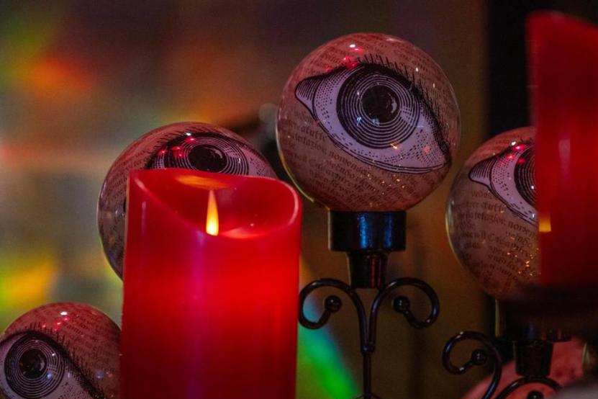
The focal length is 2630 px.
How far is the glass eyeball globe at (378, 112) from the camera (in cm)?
163.0
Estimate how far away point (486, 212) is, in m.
1.644
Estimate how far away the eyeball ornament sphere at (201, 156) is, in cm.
164.0
